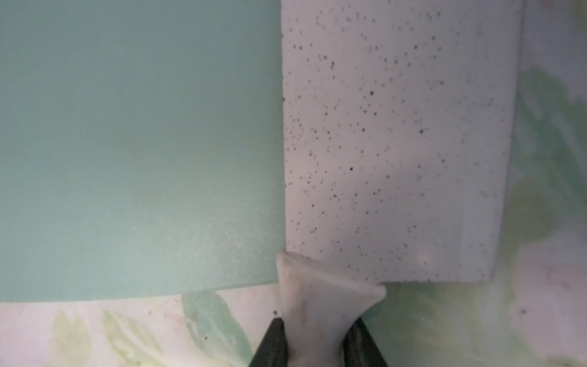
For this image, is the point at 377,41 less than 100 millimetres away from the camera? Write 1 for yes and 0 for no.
1
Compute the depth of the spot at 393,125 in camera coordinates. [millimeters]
About 78 millimetres
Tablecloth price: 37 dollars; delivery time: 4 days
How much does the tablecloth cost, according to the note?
The tablecloth costs 37 dollars.
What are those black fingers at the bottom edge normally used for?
Gripping and holding objects
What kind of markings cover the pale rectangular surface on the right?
Small dark specks
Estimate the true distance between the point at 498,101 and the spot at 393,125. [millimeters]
About 31 millimetres
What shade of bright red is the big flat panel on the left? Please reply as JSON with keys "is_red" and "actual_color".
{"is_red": false, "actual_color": "pale green"}
